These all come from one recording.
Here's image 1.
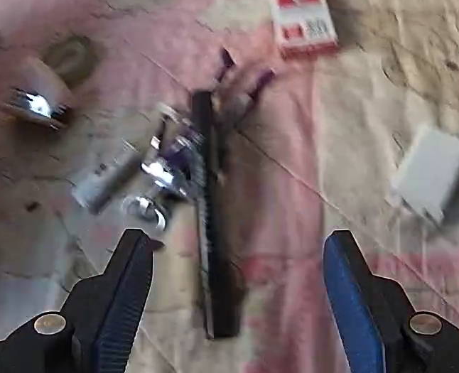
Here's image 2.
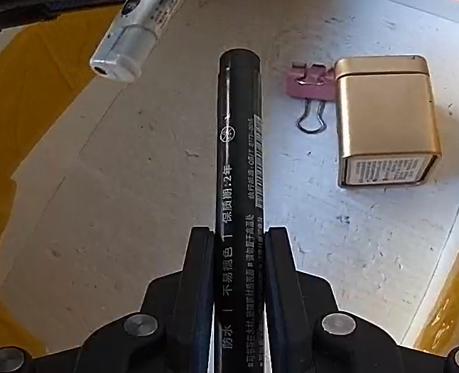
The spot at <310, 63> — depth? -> 25 cm
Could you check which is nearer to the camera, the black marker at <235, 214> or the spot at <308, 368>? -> the spot at <308, 368>
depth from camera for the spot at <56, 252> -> 25 cm
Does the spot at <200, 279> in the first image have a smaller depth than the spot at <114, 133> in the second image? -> yes
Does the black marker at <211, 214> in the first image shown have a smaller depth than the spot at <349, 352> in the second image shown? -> no
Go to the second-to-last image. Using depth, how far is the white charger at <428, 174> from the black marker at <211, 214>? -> 11 cm
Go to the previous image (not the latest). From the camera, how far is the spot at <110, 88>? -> 30 cm
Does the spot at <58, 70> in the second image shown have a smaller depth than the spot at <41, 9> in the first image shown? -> yes
